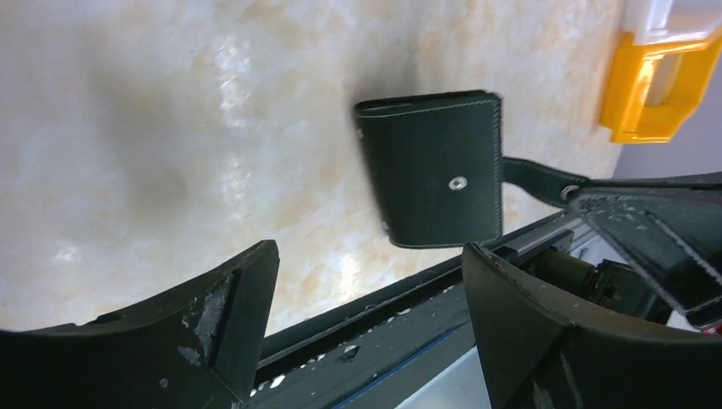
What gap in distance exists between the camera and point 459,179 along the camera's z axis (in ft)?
0.697

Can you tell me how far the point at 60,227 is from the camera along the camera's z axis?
0.447ft

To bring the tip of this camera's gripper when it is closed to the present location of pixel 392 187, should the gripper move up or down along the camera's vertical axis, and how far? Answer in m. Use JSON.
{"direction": "up", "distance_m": 0.030}

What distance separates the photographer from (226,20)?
0.150 metres

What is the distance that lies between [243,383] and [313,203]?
11.7 cm

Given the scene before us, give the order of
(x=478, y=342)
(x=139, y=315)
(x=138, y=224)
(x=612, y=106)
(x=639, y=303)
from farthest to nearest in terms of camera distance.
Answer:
1. (x=612, y=106)
2. (x=639, y=303)
3. (x=138, y=224)
4. (x=478, y=342)
5. (x=139, y=315)

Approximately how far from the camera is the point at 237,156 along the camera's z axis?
6.82 inches

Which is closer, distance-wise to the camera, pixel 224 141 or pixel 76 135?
pixel 76 135

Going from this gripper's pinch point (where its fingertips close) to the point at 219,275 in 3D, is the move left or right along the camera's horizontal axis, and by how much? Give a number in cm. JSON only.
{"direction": "left", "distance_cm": 4.2}

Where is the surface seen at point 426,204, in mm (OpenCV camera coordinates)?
(36, 0, 226)

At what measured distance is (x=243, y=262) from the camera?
11.6 centimetres

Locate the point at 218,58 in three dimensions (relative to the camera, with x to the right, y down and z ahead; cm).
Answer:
(-6.2, -6.1, 15.3)

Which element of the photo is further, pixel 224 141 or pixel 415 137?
pixel 415 137

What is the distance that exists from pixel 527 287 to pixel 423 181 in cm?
12.7

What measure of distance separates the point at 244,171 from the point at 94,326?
0.121 meters

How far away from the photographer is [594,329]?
0.064m

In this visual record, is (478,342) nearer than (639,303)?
Yes

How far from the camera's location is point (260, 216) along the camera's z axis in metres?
0.193

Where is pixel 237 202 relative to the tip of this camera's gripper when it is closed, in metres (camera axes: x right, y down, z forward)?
(-0.064, -0.020, 0.033)

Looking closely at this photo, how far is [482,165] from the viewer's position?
0.674 ft

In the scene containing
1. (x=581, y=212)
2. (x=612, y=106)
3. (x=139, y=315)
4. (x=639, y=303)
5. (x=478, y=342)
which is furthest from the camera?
(x=612, y=106)

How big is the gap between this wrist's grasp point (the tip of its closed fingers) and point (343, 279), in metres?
0.113

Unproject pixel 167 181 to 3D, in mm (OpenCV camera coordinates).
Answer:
(-85, -10, 156)

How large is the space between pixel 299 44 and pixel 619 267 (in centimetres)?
44.9

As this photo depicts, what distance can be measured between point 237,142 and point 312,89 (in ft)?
0.155

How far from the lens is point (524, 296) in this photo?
90 mm

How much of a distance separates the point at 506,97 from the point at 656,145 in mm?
507
